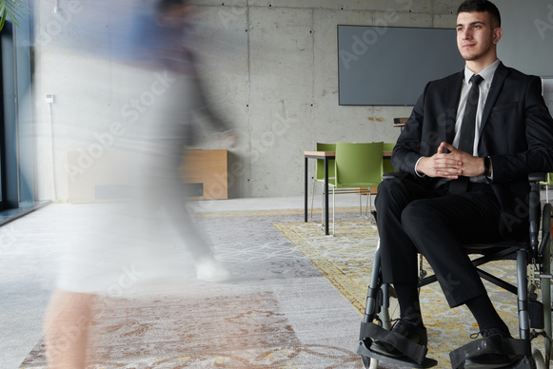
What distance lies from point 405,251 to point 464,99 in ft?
2.16

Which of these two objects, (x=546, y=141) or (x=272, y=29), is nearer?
(x=546, y=141)

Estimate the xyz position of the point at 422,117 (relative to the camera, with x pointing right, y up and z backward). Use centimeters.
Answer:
(57, 26, -242)

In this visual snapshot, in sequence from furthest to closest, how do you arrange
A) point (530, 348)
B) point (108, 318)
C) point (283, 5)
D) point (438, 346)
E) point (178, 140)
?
point (283, 5), point (108, 318), point (438, 346), point (530, 348), point (178, 140)

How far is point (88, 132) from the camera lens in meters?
1.27

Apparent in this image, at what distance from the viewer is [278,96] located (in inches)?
366

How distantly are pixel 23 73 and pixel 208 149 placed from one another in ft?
8.29

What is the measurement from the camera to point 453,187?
7.36 feet

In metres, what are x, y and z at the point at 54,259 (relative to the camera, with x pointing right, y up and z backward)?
(-1.51, -0.51, -4.45)

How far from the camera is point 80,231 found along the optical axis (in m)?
1.41

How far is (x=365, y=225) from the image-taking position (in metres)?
5.94

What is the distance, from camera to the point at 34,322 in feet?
9.83

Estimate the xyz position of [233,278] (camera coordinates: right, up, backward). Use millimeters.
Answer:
(-250, -556, -3783)

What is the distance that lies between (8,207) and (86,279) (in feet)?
22.8

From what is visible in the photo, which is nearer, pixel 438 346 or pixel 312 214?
pixel 438 346

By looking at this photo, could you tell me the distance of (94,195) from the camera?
1411 millimetres

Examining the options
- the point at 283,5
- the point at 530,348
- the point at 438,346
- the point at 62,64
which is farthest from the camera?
the point at 283,5

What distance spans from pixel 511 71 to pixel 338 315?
1.36m

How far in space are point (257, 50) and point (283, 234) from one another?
4116mm

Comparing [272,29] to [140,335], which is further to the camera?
[272,29]

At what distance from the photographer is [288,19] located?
925 centimetres

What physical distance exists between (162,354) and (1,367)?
22.5 inches

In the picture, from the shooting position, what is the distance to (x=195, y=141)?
1.48 m
